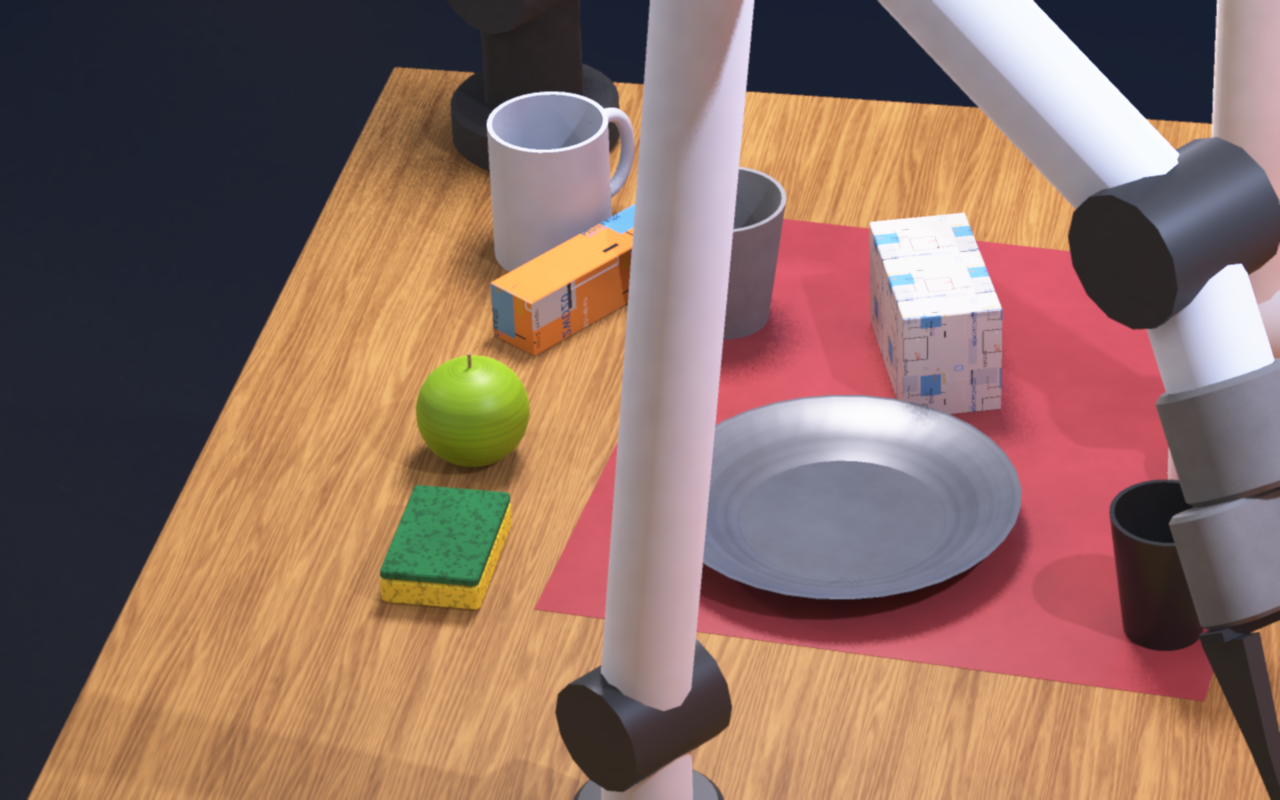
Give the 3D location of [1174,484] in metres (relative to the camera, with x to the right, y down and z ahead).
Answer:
(0.323, 0.051, 2.670)

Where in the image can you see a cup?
[1152,567]

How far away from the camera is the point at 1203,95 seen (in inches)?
190.31

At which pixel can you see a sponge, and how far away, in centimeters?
(446,547), 274.4 centimeters

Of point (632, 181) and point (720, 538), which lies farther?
point (632, 181)

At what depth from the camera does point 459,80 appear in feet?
10.793

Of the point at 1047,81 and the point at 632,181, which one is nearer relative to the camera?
the point at 1047,81

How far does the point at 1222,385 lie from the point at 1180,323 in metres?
0.035

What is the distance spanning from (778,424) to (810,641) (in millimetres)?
214

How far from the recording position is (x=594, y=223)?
3.038 metres

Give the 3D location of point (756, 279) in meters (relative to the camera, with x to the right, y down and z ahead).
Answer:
(0.078, -0.081, 2.952)

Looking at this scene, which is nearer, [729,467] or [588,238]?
[729,467]

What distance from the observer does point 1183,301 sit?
6.586 feet

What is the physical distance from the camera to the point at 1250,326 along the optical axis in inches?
79.57

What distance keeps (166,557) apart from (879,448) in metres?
0.463

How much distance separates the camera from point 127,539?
4.195 meters

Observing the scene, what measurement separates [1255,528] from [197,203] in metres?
2.817

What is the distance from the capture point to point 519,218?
3.028 metres

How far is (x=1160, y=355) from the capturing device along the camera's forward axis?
2.032 metres
